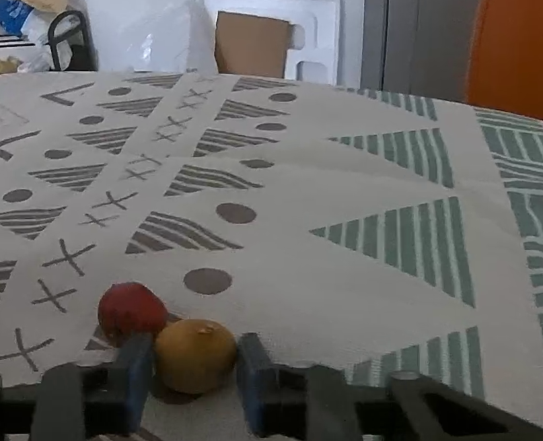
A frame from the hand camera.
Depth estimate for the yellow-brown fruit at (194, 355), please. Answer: 14.7 centimetres
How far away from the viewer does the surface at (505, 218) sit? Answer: 22.9 centimetres
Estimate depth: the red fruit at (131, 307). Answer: 16.6 centimetres
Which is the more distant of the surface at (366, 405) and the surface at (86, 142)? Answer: the surface at (86, 142)
